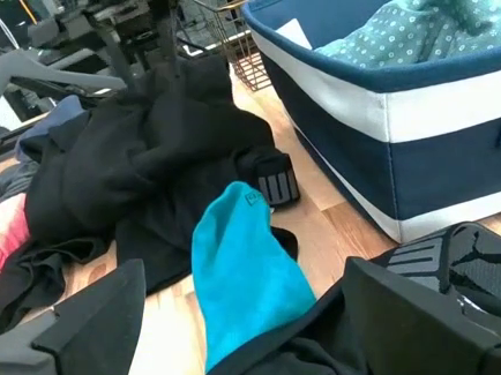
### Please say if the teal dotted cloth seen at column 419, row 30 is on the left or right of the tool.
right

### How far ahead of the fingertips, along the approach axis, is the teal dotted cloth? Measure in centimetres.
approximately 17.8 centimeters

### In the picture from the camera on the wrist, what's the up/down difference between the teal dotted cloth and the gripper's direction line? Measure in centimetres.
up 8.0 centimeters

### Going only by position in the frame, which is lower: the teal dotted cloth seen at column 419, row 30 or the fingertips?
the fingertips

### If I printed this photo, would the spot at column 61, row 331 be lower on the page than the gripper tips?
yes

